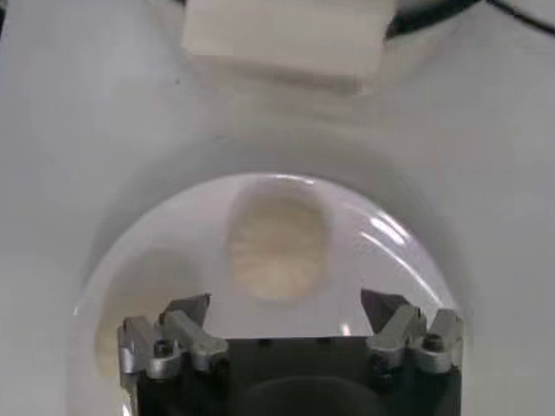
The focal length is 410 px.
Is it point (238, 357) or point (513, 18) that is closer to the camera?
point (238, 357)

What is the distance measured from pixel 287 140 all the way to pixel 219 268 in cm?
12.4

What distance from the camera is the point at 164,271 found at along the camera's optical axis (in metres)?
0.34

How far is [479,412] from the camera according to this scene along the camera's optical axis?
0.34 metres

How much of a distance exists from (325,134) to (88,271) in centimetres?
23.4

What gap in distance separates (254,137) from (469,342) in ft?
0.84

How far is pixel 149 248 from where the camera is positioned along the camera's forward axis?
1.081 ft

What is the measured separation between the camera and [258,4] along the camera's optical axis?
16.3 cm

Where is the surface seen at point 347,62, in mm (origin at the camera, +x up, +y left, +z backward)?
(58, -28, -166)

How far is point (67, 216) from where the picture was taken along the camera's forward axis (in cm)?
35.0

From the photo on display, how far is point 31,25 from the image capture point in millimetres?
364

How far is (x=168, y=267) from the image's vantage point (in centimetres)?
33.6

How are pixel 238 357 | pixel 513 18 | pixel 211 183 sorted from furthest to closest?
1. pixel 513 18
2. pixel 211 183
3. pixel 238 357

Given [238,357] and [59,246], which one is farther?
[59,246]

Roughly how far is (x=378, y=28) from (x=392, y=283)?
0.754 feet

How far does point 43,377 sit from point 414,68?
415 millimetres

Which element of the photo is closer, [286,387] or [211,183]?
[286,387]

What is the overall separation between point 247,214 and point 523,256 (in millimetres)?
243

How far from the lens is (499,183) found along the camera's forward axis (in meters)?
0.36

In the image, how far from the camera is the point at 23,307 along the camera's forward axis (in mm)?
342

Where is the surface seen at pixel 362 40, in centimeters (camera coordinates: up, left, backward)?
(6.6, -3.4, -16.5)

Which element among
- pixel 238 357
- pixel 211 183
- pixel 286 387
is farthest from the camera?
pixel 211 183

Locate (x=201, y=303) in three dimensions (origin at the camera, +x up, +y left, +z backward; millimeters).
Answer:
(-49, 39, -210)
